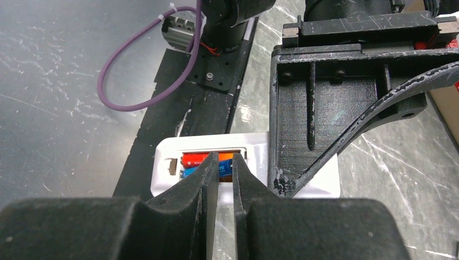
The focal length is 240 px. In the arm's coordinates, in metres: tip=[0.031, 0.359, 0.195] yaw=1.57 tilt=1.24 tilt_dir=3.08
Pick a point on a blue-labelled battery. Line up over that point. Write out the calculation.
Blue-labelled battery: at (225, 170)
Spot straight below the gripper: (223, 159)
Gap right in the picture ≈ 0.001 m
Gap up in the picture ≈ -0.007 m
Picture right, in the arm's axes = (cos(yaw), sin(yaw)) = (cos(1.57), sin(1.57)) = (0.001, 1.000)
Picture up, in the arm's axes = (-sin(yaw), cos(yaw)) = (-1.000, 0.001)
Move = gap right · picture right + gap up · picture up = 0.001 · (0.001, 1.000) + (-0.007) · (-1.000, 0.001) = (0.007, 0.001) m
Goal = tip + move = (0.031, 0.359) + (0.007, 0.001) = (0.038, 0.360) m
Distance to move = √(0.007² + 0.001²) = 0.007 m
Lined up before moving (within 0.02 m)? 0.007 < 0.02, so yes
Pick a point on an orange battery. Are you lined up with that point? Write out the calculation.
Orange battery: at (191, 159)
Spot straight below the gripper: (223, 159)
Gap right in the picture ≈ -0.020 m
Gap up in the picture ≈ 0.003 m
Picture right, in the arm's axes = (cos(yaw), sin(yaw)) = (cos(1.57), sin(1.57)) = (0.001, 1.000)
Picture up, in the arm's axes = (-sin(yaw), cos(yaw)) = (-1.000, 0.001)
Move = gap right · picture right + gap up · picture up = -0.020 · (0.001, 1.000) + 0.003 · (-1.000, 0.001) = (-0.003, -0.020) m
Goal = tip + move = (0.031, 0.359) + (-0.003, -0.020) = (0.028, 0.339) m
Distance to move = √((-0.003)² + (-0.020)²) = 0.02022 m
Lined up (within 0.02 m)? 0.02022 ≥ 0.02, so no
